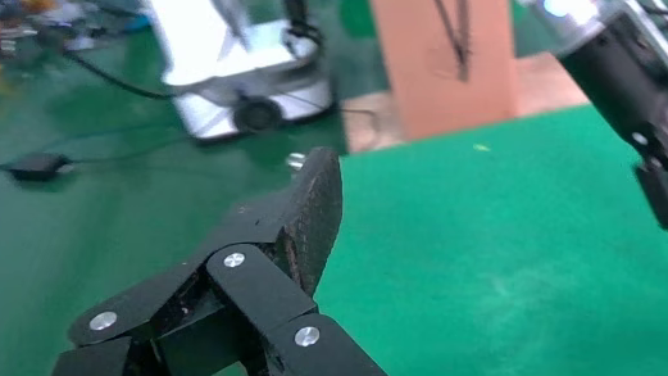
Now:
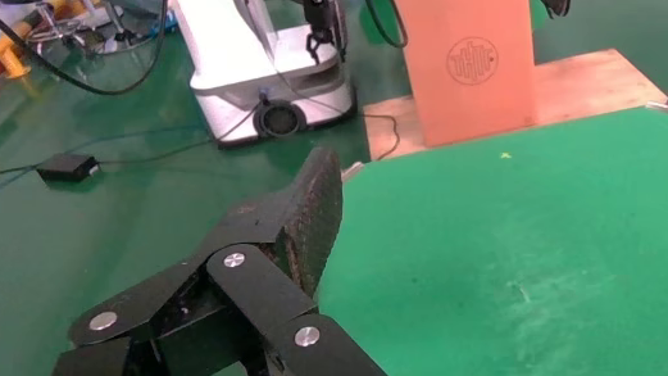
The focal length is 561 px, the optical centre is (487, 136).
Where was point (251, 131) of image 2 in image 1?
[229, 127]
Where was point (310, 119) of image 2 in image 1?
[290, 115]
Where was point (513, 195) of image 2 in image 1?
[490, 188]
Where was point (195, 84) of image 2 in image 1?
[169, 80]
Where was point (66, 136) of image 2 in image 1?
[37, 135]
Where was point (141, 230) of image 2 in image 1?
[116, 229]
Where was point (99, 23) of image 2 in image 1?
[69, 19]
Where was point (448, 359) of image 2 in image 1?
[422, 353]
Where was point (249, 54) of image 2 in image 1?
[224, 50]
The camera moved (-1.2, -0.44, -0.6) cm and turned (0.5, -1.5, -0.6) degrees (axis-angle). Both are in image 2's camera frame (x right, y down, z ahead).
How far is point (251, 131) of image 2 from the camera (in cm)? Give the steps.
Match in image 1: (229, 127)
Lens distortion: small
Without the rotation = (229, 127) rotated by (-0.5, 1.5, 0.6) degrees = (247, 129)
Shift in x = 247 - 251 = -4 px, too small to triangulate
Depth by eye ~ 177.1 cm
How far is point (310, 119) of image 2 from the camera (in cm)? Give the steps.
Match in image 1: (290, 115)
Lens distortion: small
Without the rotation = (290, 115) rotated by (-0.5, 1.5, 0.6) degrees = (307, 118)
Shift in x = 307 - 310 = -3 px, too small to triangulate
Depth by eye ~ 192.5 cm
